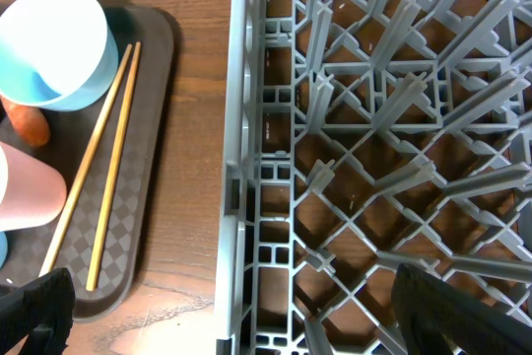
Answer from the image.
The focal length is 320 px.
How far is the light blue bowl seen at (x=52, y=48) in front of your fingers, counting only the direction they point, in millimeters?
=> 276 mm
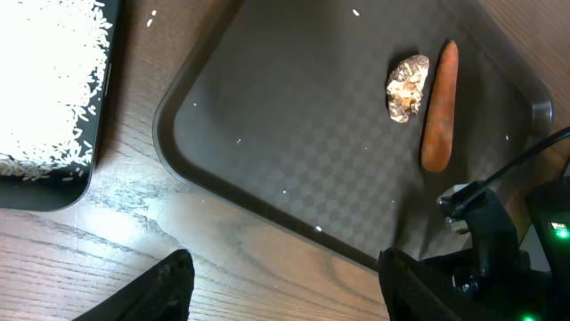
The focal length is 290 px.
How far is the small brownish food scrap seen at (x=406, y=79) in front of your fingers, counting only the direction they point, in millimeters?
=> 217 mm
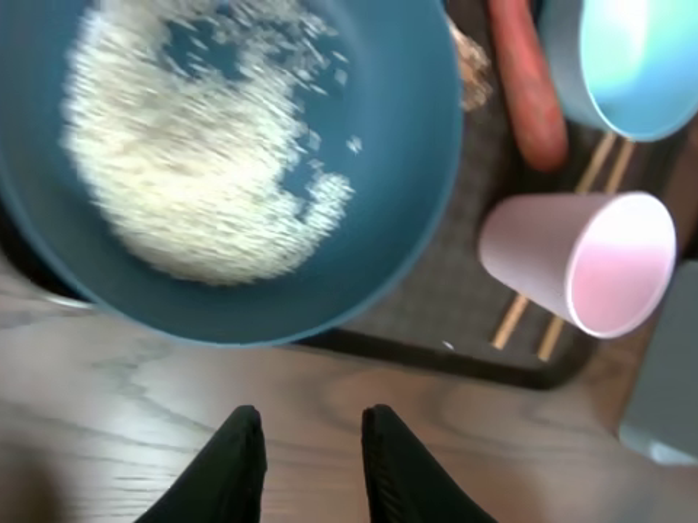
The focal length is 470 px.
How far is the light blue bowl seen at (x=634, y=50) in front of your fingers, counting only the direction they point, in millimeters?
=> 268 mm
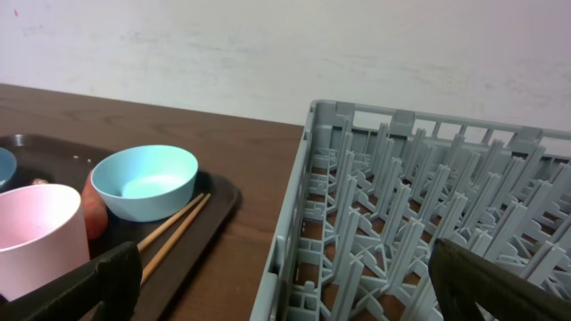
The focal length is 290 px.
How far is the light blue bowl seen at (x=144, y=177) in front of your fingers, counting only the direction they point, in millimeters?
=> 268 mm
